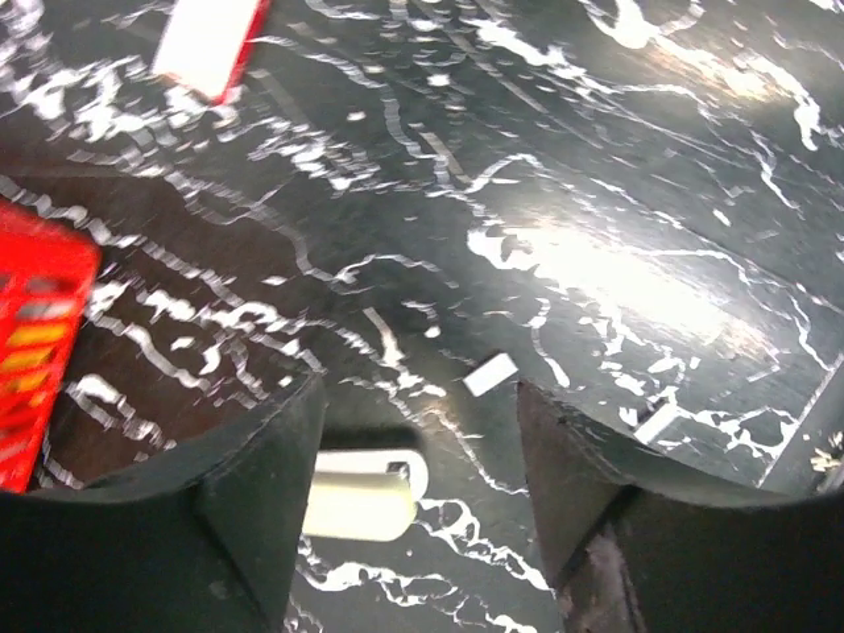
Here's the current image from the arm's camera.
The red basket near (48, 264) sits 21.9 centimeters from the gripper's fingertips.
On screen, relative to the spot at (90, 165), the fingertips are lower.
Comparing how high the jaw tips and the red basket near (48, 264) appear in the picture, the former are lower.
